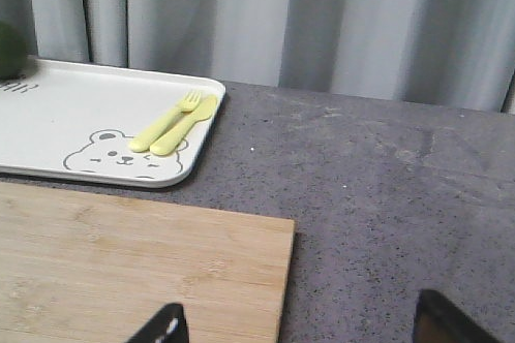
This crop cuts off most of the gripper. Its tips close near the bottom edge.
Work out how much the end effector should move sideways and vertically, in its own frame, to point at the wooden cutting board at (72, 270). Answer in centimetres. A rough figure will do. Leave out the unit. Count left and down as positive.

16, 11

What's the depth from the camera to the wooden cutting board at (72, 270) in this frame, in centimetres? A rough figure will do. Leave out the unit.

37

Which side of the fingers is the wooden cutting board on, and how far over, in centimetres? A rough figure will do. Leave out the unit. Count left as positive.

16

